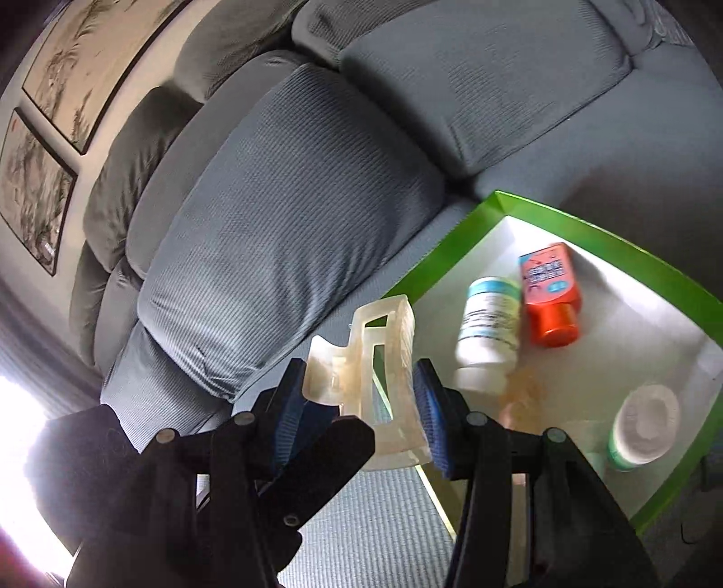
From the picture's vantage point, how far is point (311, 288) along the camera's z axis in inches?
17.26

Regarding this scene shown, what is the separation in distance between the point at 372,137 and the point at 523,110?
0.28 meters

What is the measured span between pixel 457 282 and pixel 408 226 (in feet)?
0.57

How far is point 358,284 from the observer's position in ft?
1.50

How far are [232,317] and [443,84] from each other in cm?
54.0

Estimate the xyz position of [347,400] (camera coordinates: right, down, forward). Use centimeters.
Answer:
(-0.7, 4.5, 11.5)

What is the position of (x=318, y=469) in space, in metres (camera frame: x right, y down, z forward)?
(-0.013, 0.051, 0.069)

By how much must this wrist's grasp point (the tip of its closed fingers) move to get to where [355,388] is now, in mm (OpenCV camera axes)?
(-4, 4, -12)

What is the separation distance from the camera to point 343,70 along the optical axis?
36.6cm

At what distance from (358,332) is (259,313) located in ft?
1.20

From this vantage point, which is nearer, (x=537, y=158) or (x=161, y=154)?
(x=537, y=158)

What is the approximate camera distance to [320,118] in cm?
33.6

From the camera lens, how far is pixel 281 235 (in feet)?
1.29

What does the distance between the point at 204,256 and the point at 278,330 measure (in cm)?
18.8

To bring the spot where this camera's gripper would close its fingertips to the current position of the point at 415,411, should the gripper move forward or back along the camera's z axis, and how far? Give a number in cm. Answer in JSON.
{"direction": "back", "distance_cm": 2.7}

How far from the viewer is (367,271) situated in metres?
0.44

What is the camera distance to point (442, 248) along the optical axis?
0.25 metres

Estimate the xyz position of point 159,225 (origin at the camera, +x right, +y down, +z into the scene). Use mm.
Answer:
(-497, -170, 529)

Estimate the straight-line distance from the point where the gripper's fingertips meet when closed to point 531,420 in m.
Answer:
0.12

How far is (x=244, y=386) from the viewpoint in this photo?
0.58 m

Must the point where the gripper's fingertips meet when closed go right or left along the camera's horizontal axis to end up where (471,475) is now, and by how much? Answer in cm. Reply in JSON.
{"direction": "right", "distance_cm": 2.9}

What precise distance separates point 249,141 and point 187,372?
20.93 inches

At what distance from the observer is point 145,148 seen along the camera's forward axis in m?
0.47

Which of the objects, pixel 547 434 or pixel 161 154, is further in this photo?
pixel 161 154

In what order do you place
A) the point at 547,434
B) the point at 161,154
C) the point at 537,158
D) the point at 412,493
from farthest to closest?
the point at 161,154
the point at 537,158
the point at 412,493
the point at 547,434

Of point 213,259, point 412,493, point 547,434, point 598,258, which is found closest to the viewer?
point 547,434

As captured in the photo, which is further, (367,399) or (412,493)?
(412,493)
